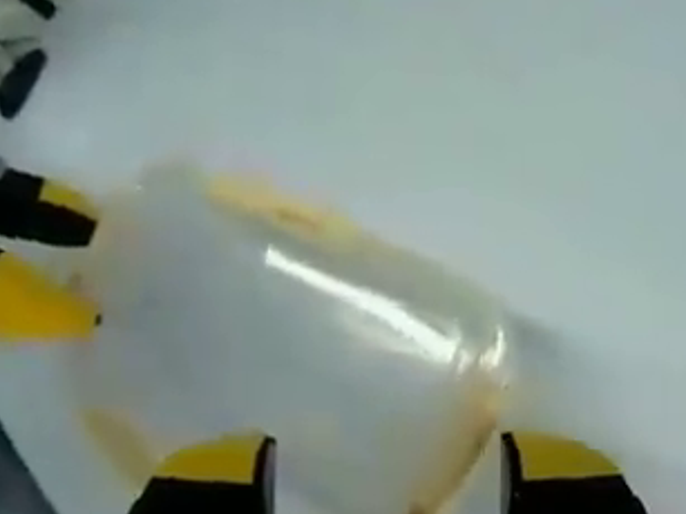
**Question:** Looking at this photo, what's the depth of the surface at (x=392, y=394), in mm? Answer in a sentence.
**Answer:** From the viewpoint of this photo, the surface at (x=392, y=394) is 195 mm away.

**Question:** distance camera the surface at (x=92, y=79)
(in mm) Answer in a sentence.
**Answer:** The scene depth at the surface at (x=92, y=79) is 398 mm.

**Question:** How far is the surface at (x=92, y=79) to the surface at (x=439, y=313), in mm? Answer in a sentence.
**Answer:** The vector from the surface at (x=92, y=79) to the surface at (x=439, y=313) has a length of 404 mm.

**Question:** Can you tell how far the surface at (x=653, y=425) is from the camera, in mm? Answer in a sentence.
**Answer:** Along the camera's viewing axis, the surface at (x=653, y=425) is 146 mm out.

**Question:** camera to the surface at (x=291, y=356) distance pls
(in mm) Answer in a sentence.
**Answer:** The surface at (x=291, y=356) has a depth from the camera of 220 mm.

